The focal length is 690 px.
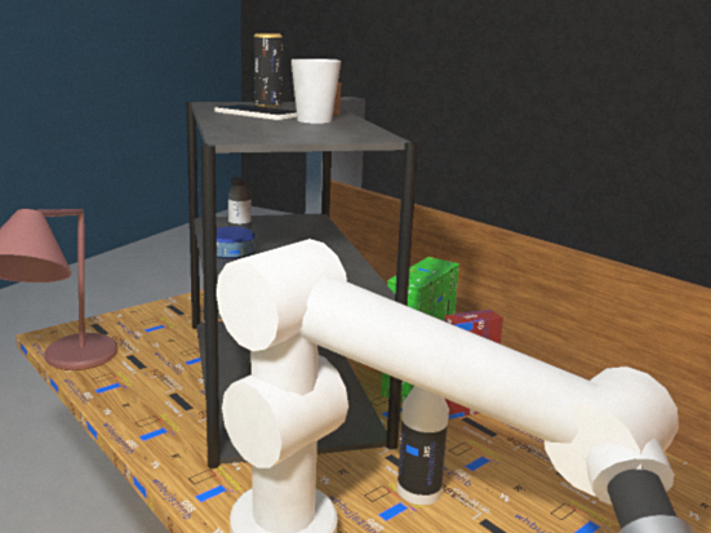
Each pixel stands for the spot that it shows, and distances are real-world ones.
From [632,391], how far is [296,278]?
387 mm

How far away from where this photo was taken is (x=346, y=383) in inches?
50.56

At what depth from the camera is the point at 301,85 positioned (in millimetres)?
1094

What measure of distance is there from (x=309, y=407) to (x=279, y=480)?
4.14 inches

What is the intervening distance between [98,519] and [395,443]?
43.65 inches

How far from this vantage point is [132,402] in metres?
1.202

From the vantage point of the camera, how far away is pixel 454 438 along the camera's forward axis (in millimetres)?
1160

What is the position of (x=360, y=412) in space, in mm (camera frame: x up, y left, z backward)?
(-246, -7, -1197)

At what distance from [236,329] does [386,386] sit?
522 mm

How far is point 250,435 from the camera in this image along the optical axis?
0.823 m

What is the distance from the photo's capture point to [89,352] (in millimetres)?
1324

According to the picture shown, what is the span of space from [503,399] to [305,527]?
1.014ft

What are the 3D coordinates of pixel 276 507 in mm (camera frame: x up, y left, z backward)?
(-294, 97, -862)

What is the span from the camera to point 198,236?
1.295 meters

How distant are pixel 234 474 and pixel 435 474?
0.962 ft

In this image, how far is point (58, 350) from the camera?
1.326m

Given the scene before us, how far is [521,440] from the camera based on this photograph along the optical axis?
116.5 cm

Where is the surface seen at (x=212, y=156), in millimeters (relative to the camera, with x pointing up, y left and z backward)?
(143, 187, -887)
